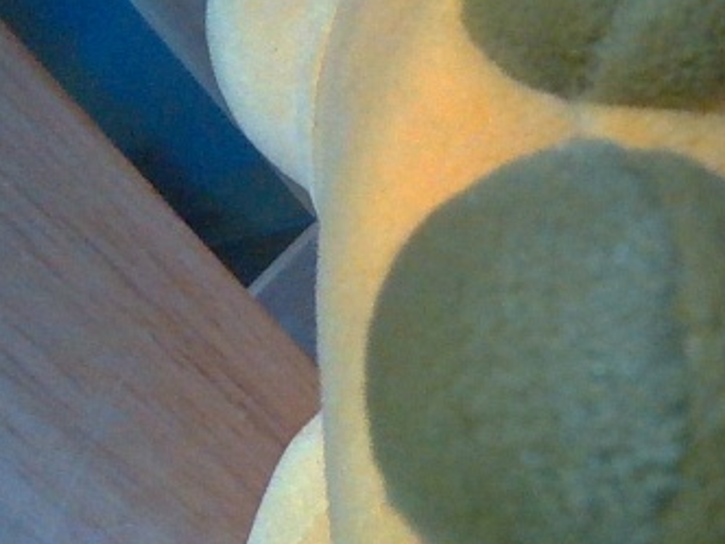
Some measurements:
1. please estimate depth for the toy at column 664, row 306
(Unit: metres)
0.054 m
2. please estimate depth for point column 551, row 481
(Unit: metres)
0.054 m
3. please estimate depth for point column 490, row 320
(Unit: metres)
0.057 m
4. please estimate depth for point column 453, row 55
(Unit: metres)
0.064 m
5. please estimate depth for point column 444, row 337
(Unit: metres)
0.059 m
